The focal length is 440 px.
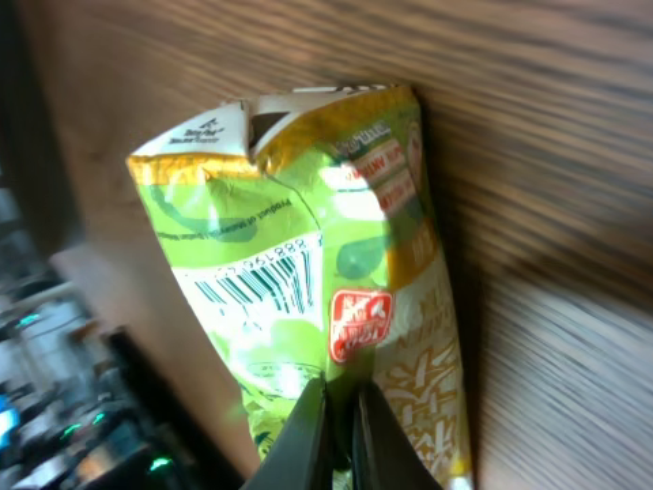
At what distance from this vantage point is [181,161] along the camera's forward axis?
0.252 ft

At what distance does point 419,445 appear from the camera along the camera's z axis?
10.7cm

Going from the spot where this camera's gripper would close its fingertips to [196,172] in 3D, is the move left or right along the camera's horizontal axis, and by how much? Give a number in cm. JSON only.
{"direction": "left", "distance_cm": 2.5}

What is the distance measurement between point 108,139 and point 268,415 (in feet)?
0.739

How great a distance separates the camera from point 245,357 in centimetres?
9.5

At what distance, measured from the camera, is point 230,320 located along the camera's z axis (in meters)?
0.092

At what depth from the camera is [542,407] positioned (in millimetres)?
107

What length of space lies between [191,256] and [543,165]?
7.1 centimetres

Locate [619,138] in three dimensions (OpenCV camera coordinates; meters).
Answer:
(0.051, -0.019, 0.075)

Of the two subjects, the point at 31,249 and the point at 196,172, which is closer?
the point at 196,172

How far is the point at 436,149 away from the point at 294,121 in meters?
0.041

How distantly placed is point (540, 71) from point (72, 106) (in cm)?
30.4

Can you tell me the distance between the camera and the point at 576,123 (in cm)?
7.9

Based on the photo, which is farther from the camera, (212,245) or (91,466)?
(91,466)

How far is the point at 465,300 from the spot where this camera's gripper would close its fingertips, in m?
0.042

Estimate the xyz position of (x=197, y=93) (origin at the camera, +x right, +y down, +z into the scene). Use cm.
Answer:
(-5.0, -5.9, 17.2)

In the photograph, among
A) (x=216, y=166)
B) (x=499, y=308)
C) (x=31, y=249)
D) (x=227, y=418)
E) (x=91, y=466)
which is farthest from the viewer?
(x=31, y=249)

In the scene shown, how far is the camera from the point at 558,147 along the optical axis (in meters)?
0.082

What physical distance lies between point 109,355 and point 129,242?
0.517 ft

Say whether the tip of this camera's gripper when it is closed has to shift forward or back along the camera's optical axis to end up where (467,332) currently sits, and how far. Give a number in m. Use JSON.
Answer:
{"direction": "forward", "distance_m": 0.021}

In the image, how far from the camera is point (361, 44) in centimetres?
10.7

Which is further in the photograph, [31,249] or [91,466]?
[31,249]

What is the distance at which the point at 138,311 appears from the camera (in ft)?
1.193

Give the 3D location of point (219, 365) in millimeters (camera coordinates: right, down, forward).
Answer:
(-64, 72, 267)

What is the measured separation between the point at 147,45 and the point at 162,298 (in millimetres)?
169

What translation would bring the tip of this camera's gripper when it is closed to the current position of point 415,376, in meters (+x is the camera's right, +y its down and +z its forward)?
(0.016, -0.006, 0.000)

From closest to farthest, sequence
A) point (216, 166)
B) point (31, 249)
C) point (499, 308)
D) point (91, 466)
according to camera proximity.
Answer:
point (216, 166) → point (499, 308) → point (91, 466) → point (31, 249)
